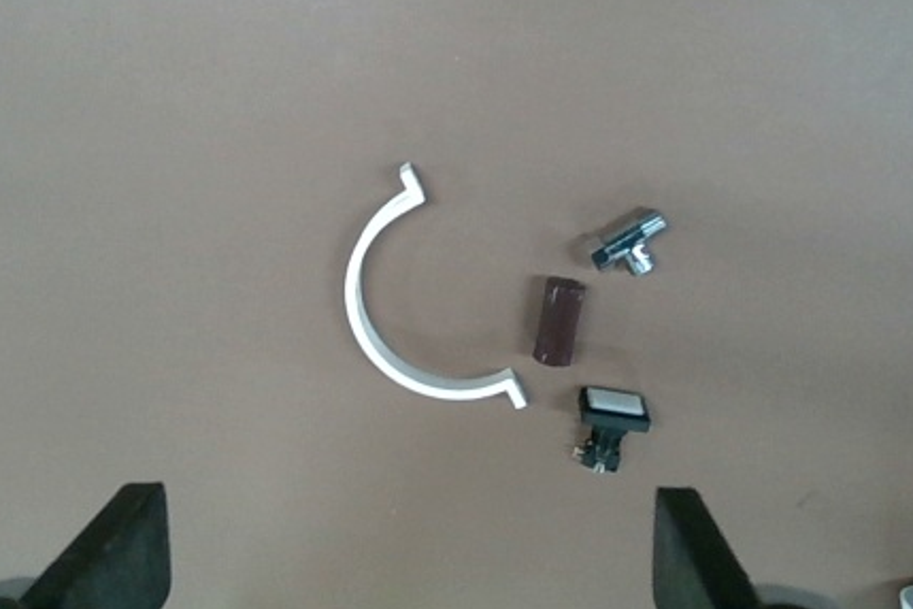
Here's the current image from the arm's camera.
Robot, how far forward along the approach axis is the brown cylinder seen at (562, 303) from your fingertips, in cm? approximately 42.9cm
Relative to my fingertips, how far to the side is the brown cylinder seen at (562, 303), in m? right 0.082m
